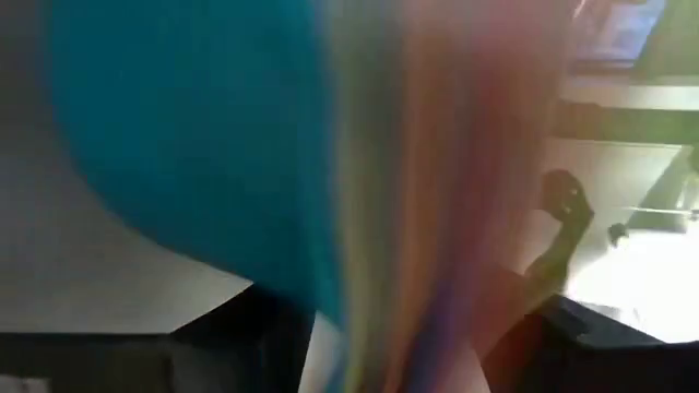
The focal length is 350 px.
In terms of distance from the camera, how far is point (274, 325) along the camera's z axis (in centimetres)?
6.6

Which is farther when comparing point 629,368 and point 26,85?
point 26,85

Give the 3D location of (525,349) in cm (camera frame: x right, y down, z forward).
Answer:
(3.4, 3.0, 7.0)

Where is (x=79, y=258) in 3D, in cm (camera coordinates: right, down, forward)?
(-7.0, 1.5, 8.9)

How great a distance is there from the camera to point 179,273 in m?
0.126

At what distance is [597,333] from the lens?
0.193 feet

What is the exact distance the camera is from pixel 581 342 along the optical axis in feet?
0.185

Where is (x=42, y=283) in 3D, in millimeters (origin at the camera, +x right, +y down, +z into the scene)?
(-72, 19, 81)

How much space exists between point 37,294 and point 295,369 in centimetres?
6.2

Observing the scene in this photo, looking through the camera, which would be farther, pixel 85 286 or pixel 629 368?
pixel 85 286

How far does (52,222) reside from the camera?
0.270 ft

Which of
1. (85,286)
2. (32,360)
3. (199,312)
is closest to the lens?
(32,360)

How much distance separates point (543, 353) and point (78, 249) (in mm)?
109

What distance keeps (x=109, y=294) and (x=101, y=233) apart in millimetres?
18

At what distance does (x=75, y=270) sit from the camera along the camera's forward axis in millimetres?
89

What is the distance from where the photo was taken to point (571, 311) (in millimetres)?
67

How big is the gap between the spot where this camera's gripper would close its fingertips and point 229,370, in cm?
6.7

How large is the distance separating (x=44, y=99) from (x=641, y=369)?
0.119 meters

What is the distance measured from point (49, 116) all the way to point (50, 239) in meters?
0.028

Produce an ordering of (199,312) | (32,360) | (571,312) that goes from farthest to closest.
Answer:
(199,312) > (571,312) > (32,360)

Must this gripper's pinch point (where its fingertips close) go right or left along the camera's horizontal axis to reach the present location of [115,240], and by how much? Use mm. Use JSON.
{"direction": "left", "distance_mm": 77}

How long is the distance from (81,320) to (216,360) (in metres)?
0.071

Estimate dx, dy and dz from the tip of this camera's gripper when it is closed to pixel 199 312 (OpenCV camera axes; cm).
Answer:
(-7.0, 2.5, 2.9)

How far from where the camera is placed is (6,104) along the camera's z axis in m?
0.071

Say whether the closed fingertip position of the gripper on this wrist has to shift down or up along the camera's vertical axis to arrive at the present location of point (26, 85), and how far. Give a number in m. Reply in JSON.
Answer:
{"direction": "up", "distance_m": 0.043}

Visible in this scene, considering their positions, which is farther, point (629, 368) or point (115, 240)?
point (115, 240)

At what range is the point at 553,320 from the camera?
0.207 ft
